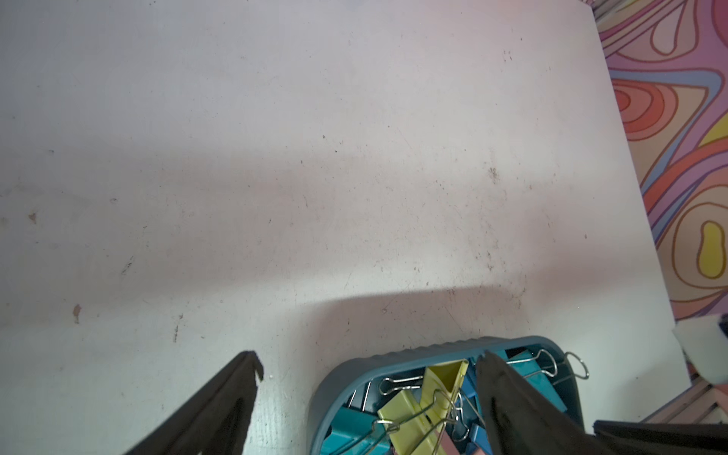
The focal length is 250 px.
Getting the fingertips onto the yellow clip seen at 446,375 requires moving 6.3cm to the right, 9.9cm down and 6.4cm forward.
